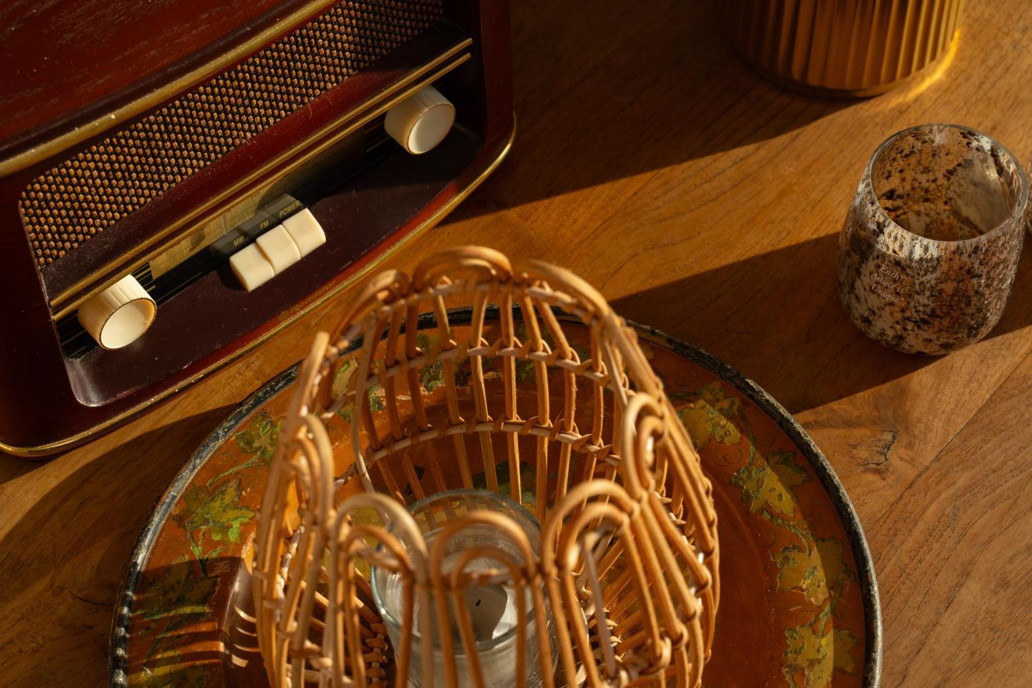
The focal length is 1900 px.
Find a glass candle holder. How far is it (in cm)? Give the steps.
Pixel: (933, 240)
Edges: (900, 349), (964, 128)
Size in pixels = √((964 - 900)² + (349 - 128)²) = 230 px
Actual size ≈ 9.5 cm
Depth = focal length × actual size / size in pixels = 1900 × 9.5 / 230 = 78.5 cm
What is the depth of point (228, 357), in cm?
80.0
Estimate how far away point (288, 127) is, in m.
0.762
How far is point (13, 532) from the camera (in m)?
0.773
